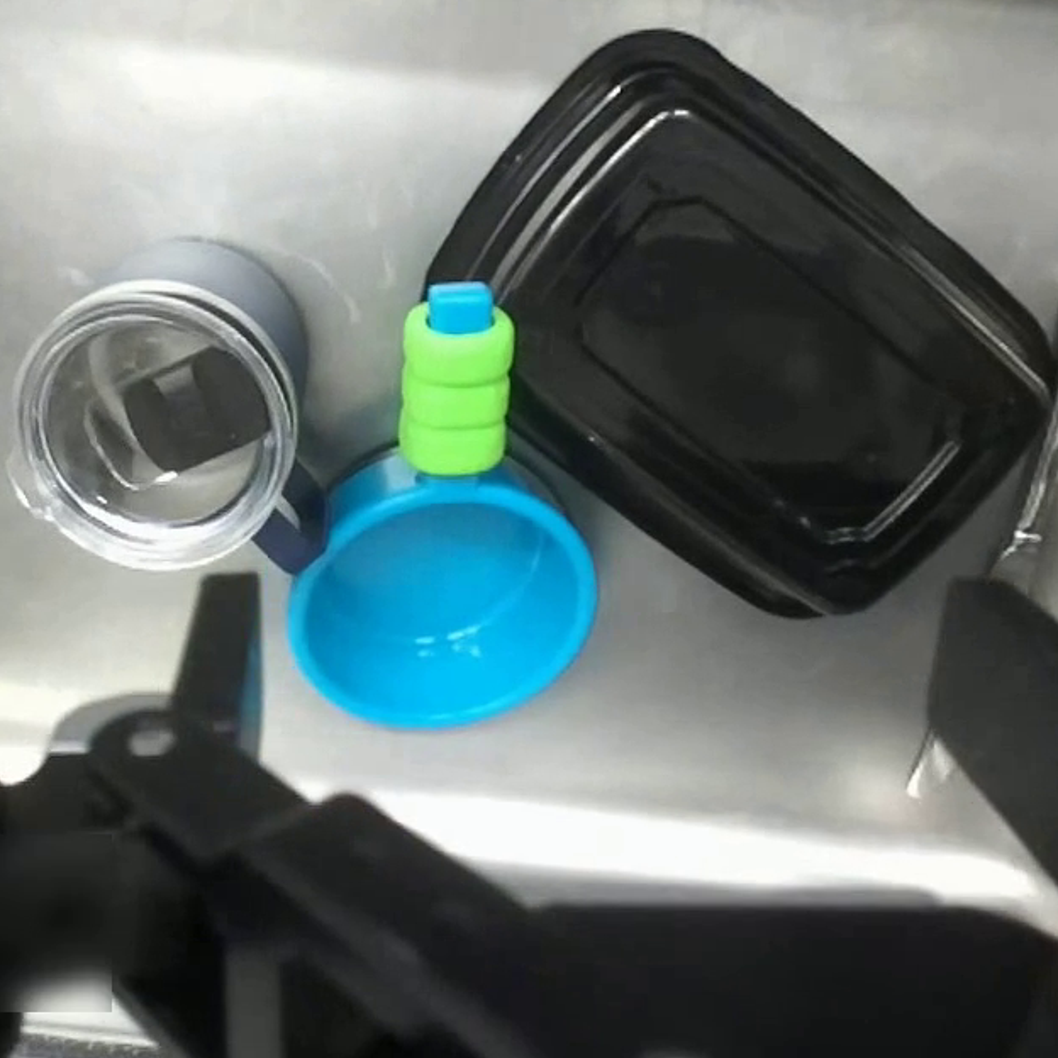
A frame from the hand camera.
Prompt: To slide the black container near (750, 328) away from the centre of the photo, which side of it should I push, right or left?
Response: left

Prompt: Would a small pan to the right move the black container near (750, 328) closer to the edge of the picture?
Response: no

